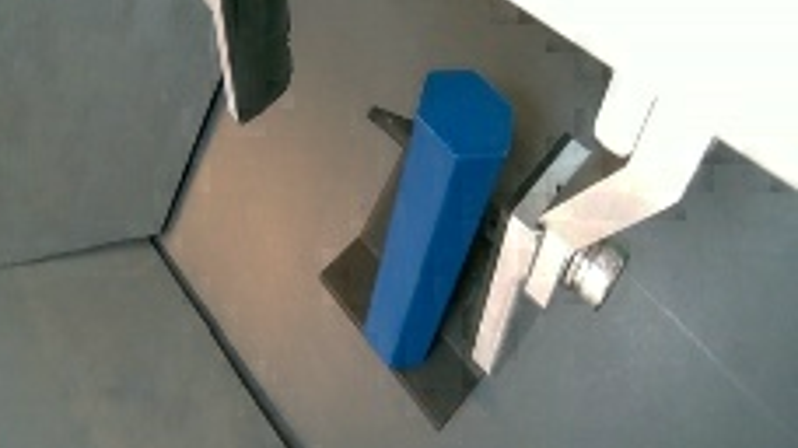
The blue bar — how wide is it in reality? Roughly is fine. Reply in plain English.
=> The true width of the blue bar is 41 millimetres.
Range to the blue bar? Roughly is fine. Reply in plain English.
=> Seen from the camera, the blue bar lies at a depth of 250 millimetres.
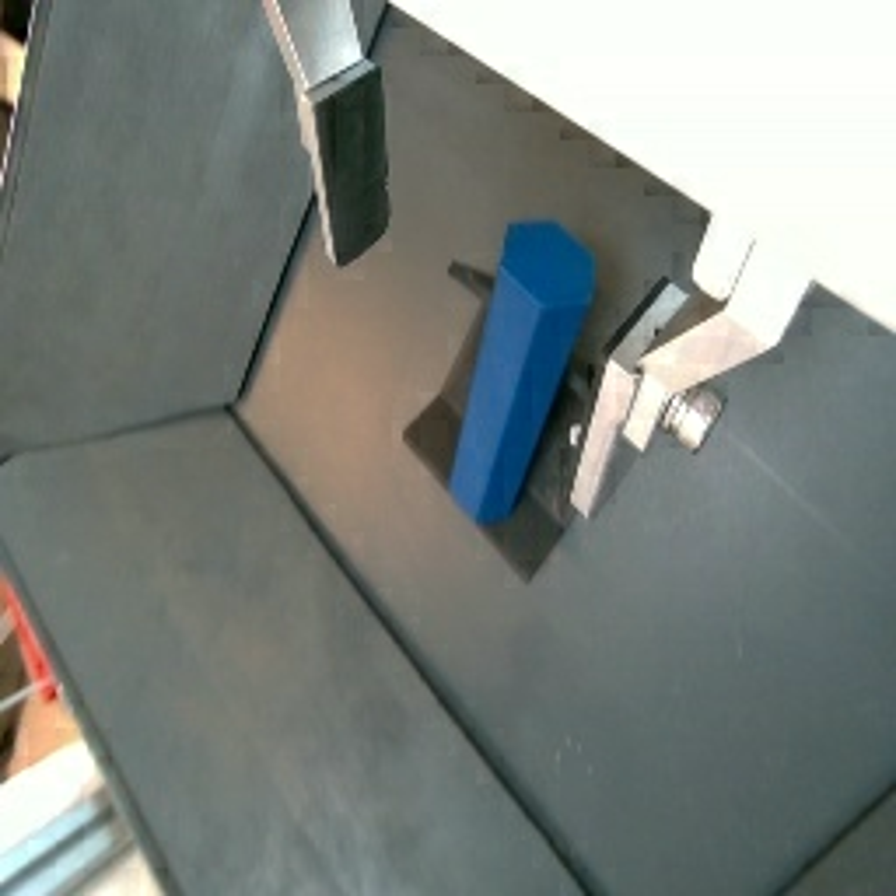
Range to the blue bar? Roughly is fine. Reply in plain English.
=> Seen from the camera, the blue bar lies at a depth of 255 millimetres.
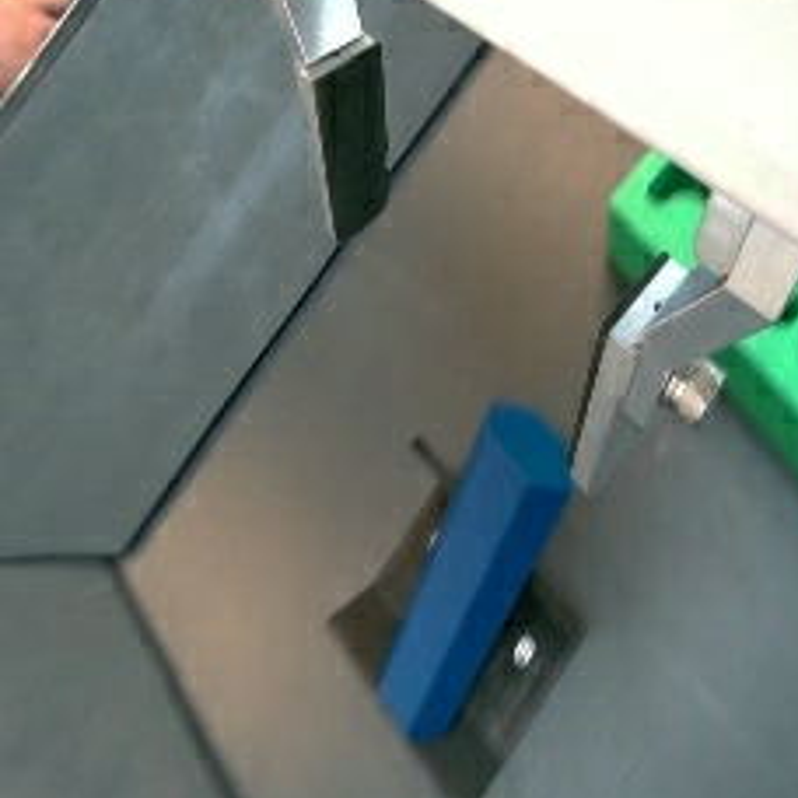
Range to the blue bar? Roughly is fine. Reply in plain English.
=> Seen from the camera, the blue bar lies at a depth of 241 millimetres.
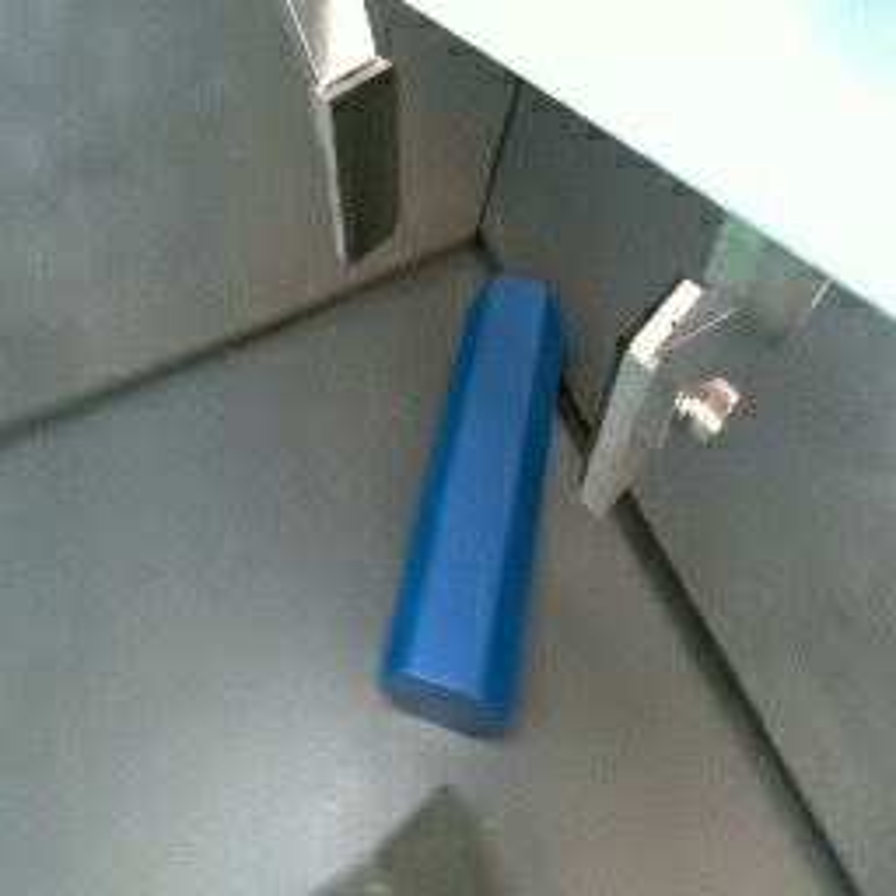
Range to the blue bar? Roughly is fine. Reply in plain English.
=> Seen from the camera, the blue bar lies at a depth of 187 millimetres.
